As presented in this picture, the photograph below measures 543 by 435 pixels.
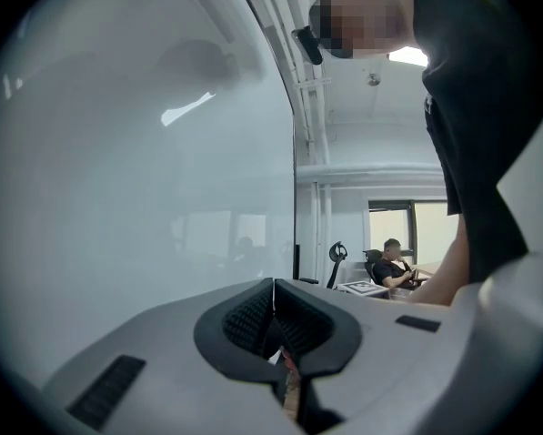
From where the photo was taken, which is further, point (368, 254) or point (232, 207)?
point (368, 254)

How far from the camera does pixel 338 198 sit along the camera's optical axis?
194.8 centimetres

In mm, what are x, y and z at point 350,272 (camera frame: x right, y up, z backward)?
(1164, -826, -1792)

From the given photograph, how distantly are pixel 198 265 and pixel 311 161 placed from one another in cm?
212.5

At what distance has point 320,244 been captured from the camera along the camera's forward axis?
1830 millimetres

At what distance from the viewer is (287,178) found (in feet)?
1.252

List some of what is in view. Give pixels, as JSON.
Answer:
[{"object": "whiteboard", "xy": [119, 178]}, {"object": "seated person", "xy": [397, 264]}]

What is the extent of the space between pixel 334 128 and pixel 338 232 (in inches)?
67.63

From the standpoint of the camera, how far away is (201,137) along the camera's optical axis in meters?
0.103

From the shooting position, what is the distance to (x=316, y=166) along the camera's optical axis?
5.305 ft

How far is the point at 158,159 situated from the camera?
71 mm

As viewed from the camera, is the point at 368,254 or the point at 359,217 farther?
the point at 359,217

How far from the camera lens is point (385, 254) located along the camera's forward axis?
1336 millimetres

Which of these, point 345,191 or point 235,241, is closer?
point 235,241

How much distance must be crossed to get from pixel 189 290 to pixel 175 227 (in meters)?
0.052

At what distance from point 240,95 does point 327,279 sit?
209.2cm

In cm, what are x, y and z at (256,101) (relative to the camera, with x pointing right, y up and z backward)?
(-2.7, 20.4, -19.5)

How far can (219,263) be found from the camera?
129 millimetres
